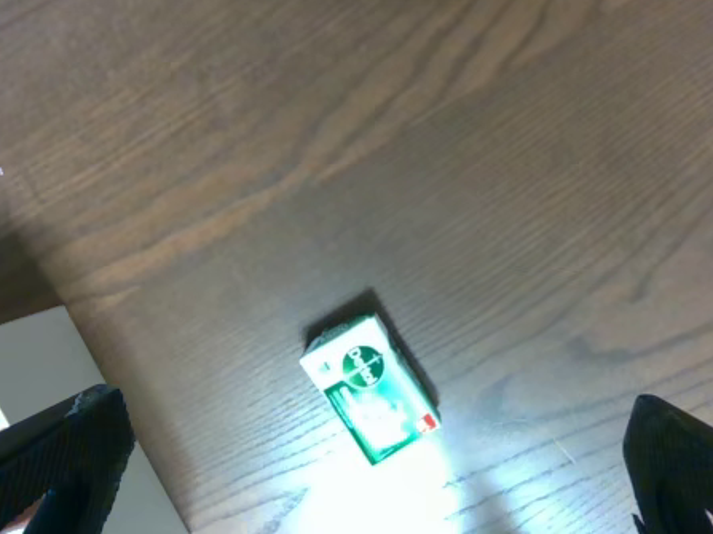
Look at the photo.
How far is the fingertip position from the green packet?
Answer: 237 mm.
